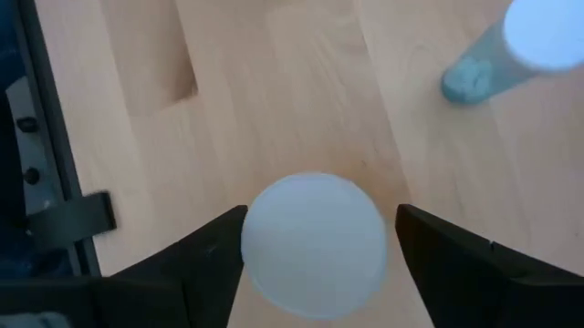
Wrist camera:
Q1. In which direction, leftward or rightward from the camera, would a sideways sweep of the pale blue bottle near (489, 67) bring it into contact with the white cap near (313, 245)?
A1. Leftward.

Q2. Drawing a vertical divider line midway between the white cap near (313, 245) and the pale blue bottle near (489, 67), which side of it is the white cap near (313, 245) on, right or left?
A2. Left.

